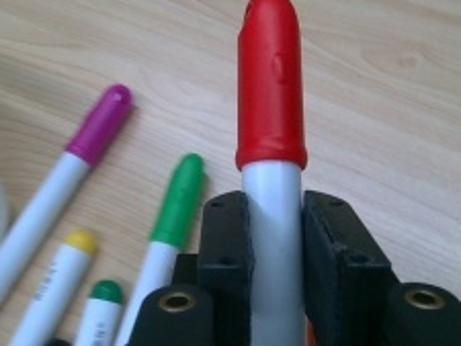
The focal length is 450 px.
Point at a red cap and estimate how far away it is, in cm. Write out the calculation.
Location: (269, 52)
Opposite edges: (238, 80), (299, 78)
Apparent span = √((299 - 238)² + (80 - 78)²) = 61 px
Real span ≈ 1.6 cm
Depth = focal length · real span / apparent span = 450 · 1.6 / 61 = 11.8 cm
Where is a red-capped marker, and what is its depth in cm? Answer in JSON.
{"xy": [269, 156], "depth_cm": 10.1}
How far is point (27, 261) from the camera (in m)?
0.21
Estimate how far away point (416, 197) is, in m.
0.20
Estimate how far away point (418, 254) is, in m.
0.19
